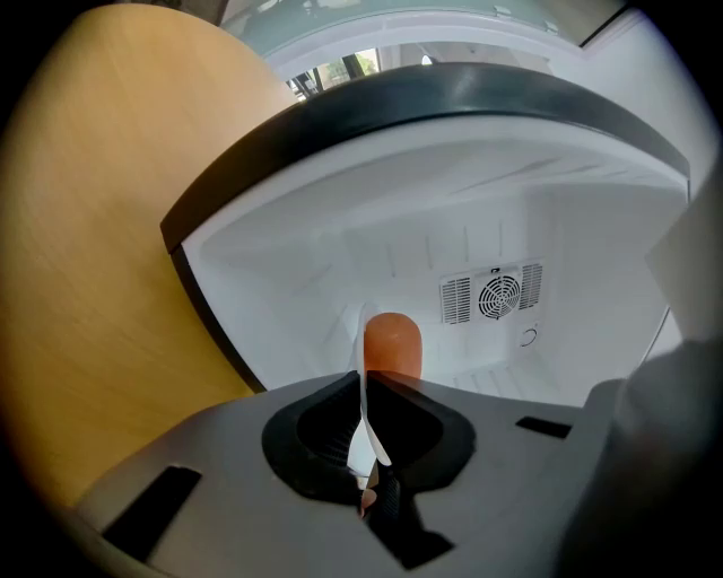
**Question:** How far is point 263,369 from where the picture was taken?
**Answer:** about 10.2 centimeters

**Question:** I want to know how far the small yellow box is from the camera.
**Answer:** No small yellow box in view, so I can't say.

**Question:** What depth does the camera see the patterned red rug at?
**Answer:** I can't see the patterned red rug here.

